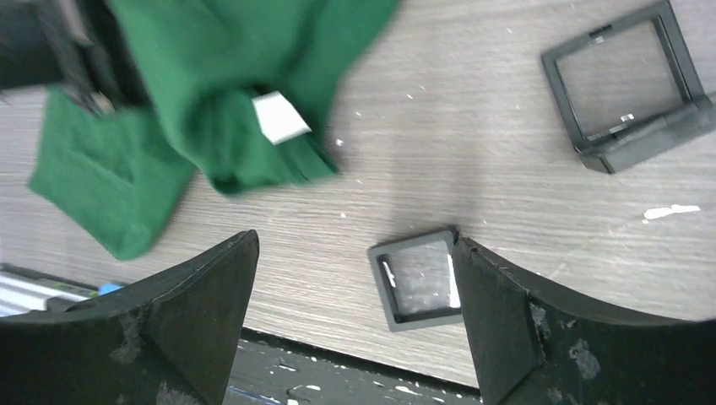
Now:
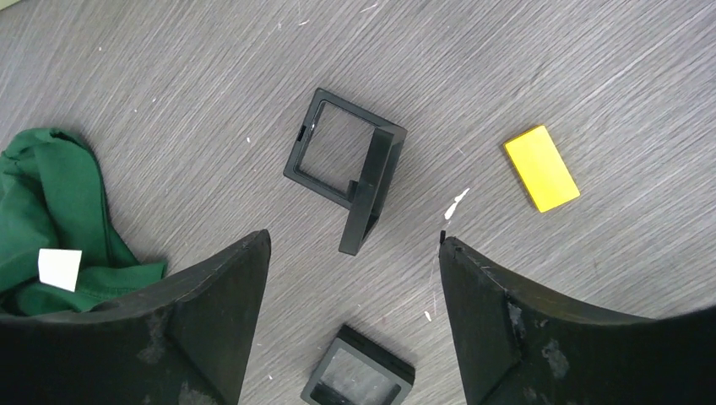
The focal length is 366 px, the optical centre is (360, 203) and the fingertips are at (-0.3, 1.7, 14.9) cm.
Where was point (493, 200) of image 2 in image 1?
[711, 236]
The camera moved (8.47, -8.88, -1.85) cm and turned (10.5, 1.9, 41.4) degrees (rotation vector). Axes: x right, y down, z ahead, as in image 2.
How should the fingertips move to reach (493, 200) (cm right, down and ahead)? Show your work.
In image 1: (711, 236)
Lens distortion: small
Corrected for the turn = (711, 236) rotated by (-10.5, -1.9, -41.4) degrees = (641, 71)
Parallax in x = 641 - 493 = 148 px
Pixels from centre = 641 - 360 = 281 px
Depth = (focal length * move right - pixels from centre * move ahead) / parallax = (366 * 8.47 - 281 * (-1.85)) / 148 = (3100.02 - (-519.85)) / 148 = 3619.87 / 148 = 24.5 cm
Right of the camera = (x - centre x) * depth / focal length = (493 - 360) * 24.5 / 366 = 8.9 cm
Down from the camera = (y - centre y) * depth / focal length = (200 - 203) * 24.5 / 366 = -0.2 cm
Offset = (right, down, depth) - fingertips = (8.9, -0.2, 24.5) - (-0.3, 1.7, 14.9) = (9.2, -1.9, 9.6) cm
Would closing now pinch that exact spot? no
